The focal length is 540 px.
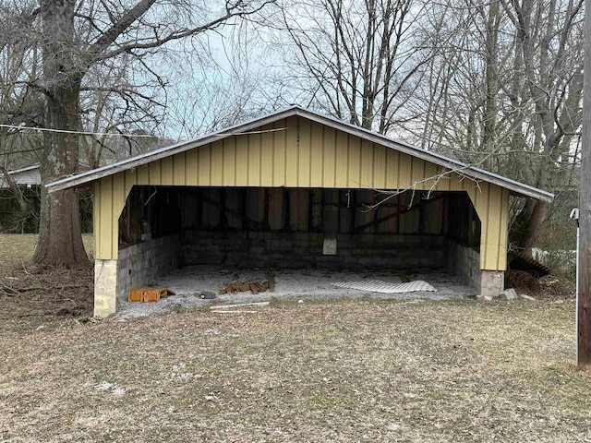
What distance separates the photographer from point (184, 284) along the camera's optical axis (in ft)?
37.1

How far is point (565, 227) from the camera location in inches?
472

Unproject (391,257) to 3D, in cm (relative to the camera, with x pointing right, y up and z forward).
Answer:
(250, -93, 1415)

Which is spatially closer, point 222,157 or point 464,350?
point 464,350

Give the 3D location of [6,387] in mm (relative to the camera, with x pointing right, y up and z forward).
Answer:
(-2880, -1654, 5395)

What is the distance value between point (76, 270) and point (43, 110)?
13.5ft

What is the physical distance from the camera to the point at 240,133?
891cm

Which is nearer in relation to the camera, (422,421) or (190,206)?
(422,421)

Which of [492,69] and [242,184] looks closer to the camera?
[242,184]

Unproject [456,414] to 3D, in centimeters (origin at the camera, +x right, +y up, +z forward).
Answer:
(134, -161, 450)

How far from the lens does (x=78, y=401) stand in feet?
16.1

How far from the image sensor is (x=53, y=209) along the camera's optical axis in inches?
532

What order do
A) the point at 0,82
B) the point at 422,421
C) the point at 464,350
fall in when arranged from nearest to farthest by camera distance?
1. the point at 422,421
2. the point at 464,350
3. the point at 0,82

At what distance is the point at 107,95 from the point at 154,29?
2.41 meters

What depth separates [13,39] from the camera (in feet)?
33.4

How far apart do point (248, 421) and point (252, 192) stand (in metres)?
10.3

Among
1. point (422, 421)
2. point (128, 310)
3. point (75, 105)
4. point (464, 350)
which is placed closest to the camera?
point (422, 421)

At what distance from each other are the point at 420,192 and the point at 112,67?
7.74m

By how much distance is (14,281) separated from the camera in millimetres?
12219

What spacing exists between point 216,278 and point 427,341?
6.39 metres

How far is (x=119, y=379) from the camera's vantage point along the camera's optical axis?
5492 millimetres

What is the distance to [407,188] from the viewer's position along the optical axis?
30.4ft

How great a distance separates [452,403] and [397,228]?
31.4 ft
